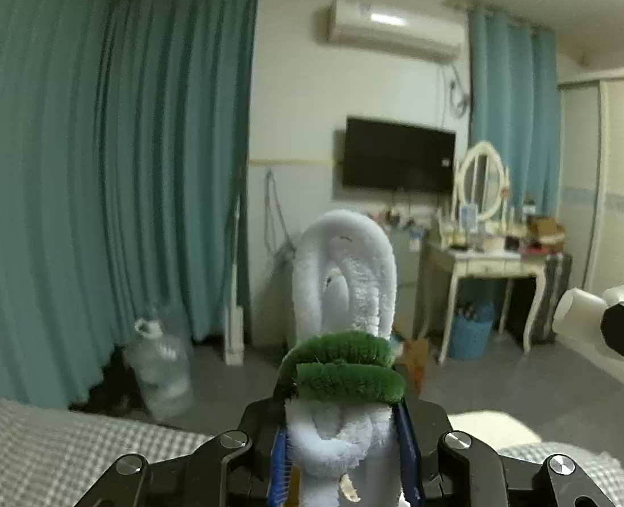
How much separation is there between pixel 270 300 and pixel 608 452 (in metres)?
2.084

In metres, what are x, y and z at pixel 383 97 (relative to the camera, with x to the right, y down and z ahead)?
(0.417, -0.968, 1.984)

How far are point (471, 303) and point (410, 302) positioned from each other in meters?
0.565

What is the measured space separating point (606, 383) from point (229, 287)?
245.6cm

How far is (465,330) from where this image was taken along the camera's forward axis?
192.3cm

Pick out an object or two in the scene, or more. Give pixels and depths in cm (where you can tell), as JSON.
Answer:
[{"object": "TV", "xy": [397, 162], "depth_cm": 202.3}, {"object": "grey checked cover", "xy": [33, 461]}, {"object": "water jug", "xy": [158, 370]}, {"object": "dressing table", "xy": [482, 262], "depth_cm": 183.5}]

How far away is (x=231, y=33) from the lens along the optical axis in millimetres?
1814

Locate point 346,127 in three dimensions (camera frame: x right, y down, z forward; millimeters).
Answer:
(193, -757, 1998)

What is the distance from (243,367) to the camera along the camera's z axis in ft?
6.362

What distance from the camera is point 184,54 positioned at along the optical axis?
1.801 metres

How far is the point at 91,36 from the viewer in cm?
139.1

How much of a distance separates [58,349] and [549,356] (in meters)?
2.869

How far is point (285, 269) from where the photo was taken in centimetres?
204.0

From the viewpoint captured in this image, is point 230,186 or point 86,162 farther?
point 230,186

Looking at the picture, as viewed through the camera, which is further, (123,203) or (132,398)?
(123,203)

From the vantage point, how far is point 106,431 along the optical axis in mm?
464

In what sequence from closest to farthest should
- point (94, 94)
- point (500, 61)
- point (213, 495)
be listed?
point (213, 495) → point (94, 94) → point (500, 61)

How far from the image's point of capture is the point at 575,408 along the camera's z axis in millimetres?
1355
